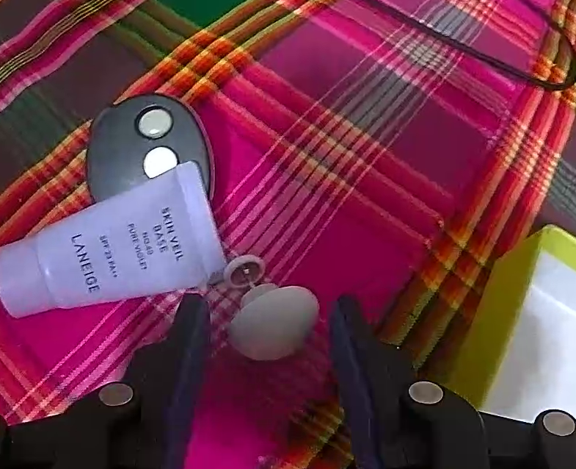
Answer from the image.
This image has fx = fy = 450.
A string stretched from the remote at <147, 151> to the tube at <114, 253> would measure 3.4 cm.
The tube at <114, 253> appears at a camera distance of 11.9 cm.
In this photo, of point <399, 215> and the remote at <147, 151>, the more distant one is point <399, 215>.
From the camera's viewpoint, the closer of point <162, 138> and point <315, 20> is point <162, 138>.
